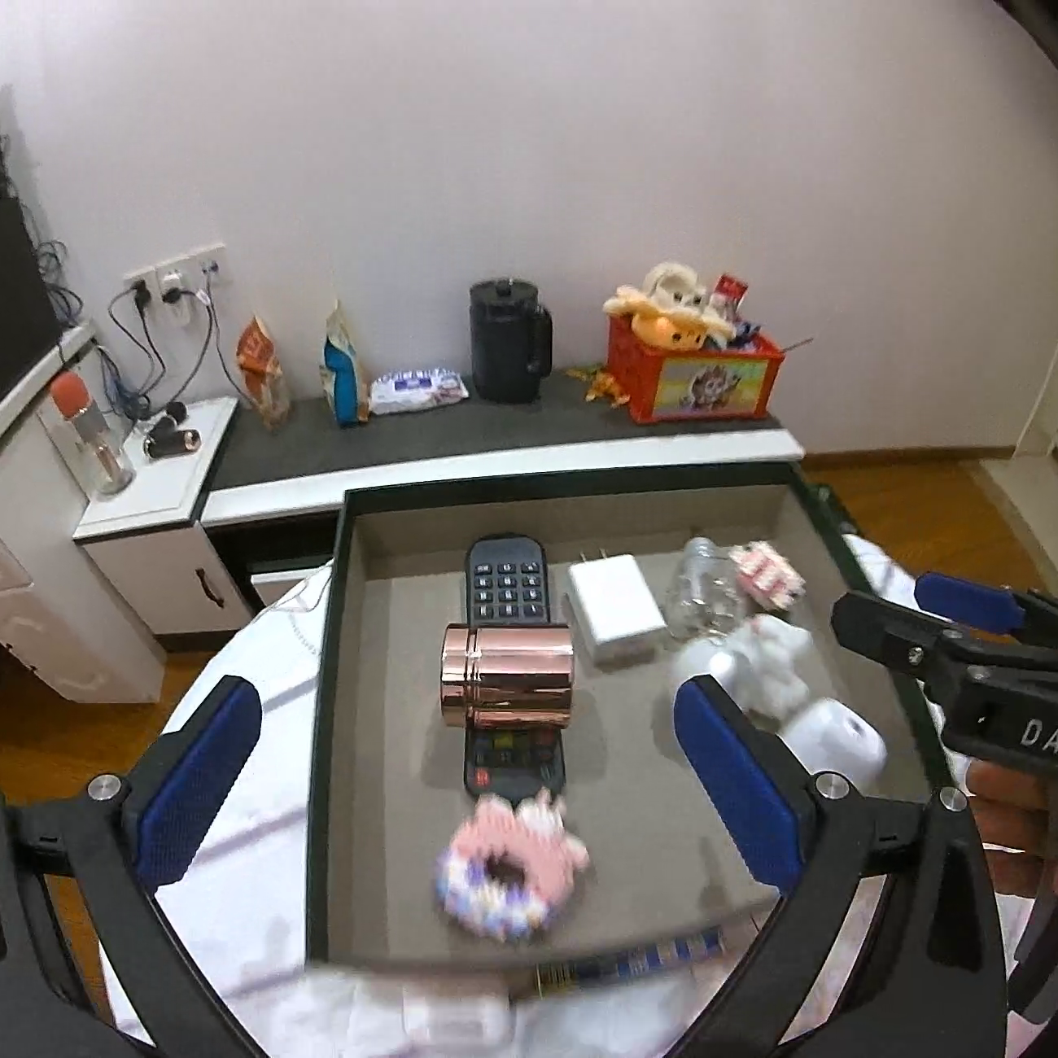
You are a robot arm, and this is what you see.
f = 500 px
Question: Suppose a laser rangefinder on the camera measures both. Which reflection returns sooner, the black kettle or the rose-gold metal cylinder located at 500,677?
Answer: The rose-gold metal cylinder.

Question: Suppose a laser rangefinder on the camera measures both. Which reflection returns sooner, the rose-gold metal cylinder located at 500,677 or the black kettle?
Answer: The rose-gold metal cylinder.

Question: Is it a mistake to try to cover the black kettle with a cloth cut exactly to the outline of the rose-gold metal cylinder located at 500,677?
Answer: Yes.

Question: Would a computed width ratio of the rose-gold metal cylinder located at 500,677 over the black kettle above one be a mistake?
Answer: Yes.

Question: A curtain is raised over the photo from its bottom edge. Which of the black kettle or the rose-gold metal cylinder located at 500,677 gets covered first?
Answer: The rose-gold metal cylinder.

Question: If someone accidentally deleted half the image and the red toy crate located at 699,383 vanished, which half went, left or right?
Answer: Right.

